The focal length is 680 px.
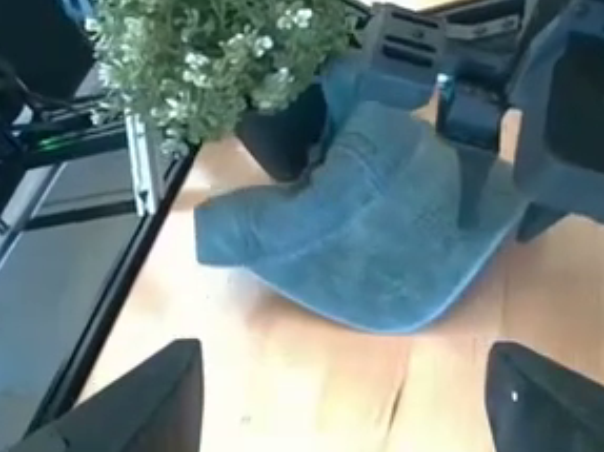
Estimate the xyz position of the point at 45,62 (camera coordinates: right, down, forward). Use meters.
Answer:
(-1.138, -0.723, 3.027)

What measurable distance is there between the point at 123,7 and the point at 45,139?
1.252 feet

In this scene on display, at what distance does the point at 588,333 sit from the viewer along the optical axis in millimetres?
333

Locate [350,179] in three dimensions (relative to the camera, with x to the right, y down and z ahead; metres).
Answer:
(0.026, -0.025, 0.376)

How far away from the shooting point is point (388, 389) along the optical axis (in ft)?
1.172

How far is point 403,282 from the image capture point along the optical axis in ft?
1.216

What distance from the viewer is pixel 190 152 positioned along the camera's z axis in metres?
0.629

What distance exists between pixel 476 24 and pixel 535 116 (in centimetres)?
29.4

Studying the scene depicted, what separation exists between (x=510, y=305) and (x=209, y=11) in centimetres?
24.1

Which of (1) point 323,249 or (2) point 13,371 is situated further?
(2) point 13,371

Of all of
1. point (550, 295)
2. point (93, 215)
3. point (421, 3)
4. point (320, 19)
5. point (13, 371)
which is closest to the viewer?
point (550, 295)

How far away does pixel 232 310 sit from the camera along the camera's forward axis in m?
0.453

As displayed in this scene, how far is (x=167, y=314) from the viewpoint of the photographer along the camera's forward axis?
478 mm

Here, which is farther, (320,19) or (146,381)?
(320,19)

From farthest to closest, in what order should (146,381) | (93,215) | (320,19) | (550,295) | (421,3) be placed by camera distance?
1. (93,215)
2. (421,3)
3. (320,19)
4. (550,295)
5. (146,381)

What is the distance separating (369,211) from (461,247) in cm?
5.3

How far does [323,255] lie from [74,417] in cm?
30.7

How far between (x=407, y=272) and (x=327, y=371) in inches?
2.84

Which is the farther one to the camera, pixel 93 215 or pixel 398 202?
pixel 93 215

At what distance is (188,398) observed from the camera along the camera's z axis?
9.1 cm

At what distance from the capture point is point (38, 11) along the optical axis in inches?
119.33

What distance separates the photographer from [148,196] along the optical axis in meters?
0.587

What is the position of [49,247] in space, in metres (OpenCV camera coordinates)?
(-0.923, 0.078, 2.453)
